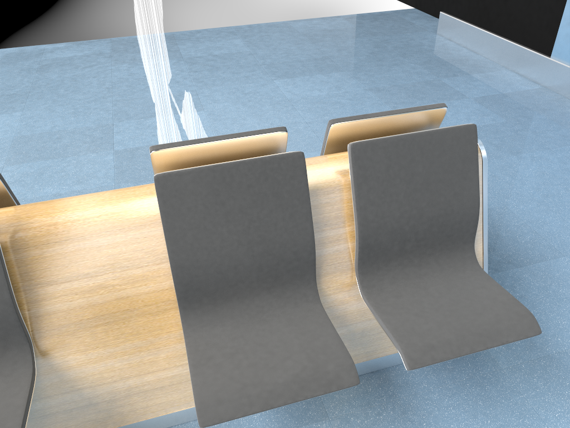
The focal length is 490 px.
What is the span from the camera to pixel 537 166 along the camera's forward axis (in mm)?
3270

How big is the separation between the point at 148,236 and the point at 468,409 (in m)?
1.32

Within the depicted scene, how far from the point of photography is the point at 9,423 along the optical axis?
4.54ft

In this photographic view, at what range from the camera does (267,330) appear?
166 centimetres

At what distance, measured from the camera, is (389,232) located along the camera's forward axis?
5.82ft

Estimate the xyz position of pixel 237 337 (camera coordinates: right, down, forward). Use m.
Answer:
(-0.16, 0.41, 1.64)

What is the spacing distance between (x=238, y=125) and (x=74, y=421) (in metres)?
2.64

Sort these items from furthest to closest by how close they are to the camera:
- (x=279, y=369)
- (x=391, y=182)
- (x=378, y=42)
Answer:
(x=378, y=42) > (x=391, y=182) > (x=279, y=369)

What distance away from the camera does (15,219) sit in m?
1.54

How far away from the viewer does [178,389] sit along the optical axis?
1779 mm

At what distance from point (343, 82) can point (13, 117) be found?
9.47ft

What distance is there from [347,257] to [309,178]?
0.33 metres

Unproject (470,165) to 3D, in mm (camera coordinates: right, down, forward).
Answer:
(674, -177, 1797)

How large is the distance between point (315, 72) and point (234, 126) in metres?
1.40

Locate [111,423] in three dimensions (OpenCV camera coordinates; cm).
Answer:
(-61, 74, 174)

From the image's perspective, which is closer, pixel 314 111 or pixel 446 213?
pixel 446 213

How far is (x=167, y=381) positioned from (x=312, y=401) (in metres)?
0.55

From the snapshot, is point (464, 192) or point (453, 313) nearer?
point (453, 313)

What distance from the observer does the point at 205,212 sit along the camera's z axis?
1.58 m

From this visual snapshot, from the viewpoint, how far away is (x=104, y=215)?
1.58 meters

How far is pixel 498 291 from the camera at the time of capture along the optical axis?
1776 mm

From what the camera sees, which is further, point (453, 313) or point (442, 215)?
point (442, 215)

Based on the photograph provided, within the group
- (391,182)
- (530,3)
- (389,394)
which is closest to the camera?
(391,182)
